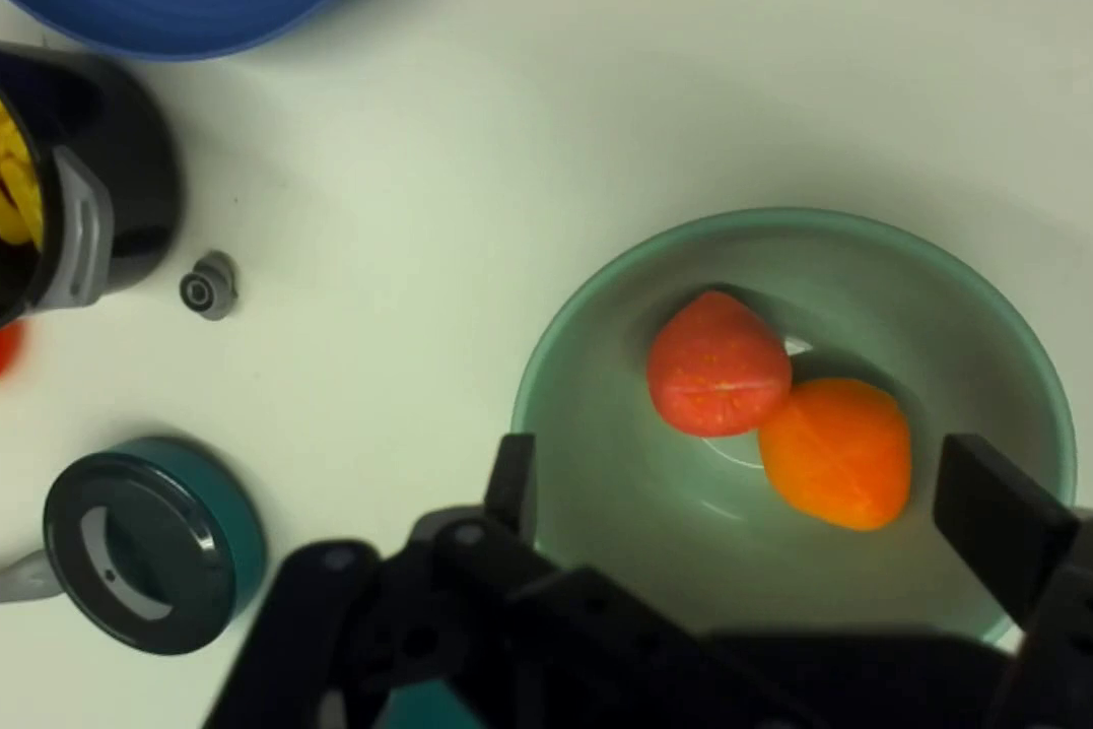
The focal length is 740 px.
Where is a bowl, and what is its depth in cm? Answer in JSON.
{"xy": [660, 509], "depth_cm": 30.8}
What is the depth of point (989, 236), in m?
0.281
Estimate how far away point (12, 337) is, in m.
0.386
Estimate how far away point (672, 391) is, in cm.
26.0
